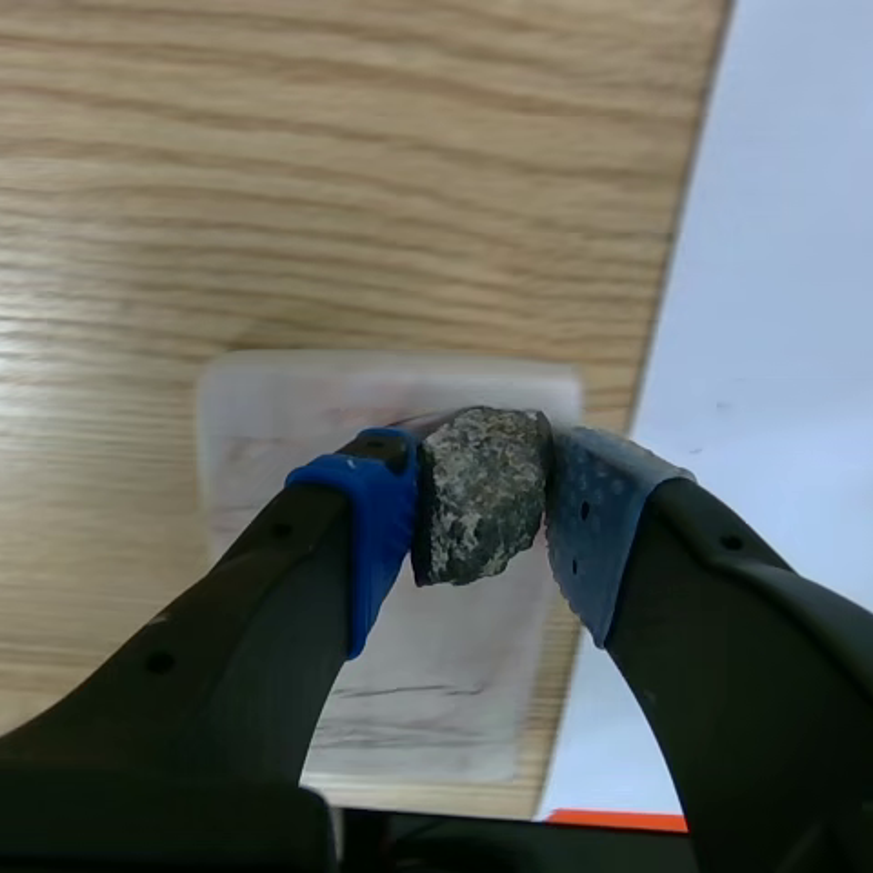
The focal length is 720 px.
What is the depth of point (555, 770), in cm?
16.6
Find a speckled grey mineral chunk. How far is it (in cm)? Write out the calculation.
Pixel: (488, 462)
Edges: (420, 493), (544, 503)
Apparent size = √((544 - 420)² + (503 - 493)²) = 124 px
Actual size ≈ 2.2 cm
Depth = focal length · actual size / apparent size = 720 · 2.2 / 124 = 12.8 cm
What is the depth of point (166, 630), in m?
0.082
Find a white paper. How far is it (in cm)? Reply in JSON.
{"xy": [810, 386], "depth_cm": 11.5}
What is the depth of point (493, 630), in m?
0.130
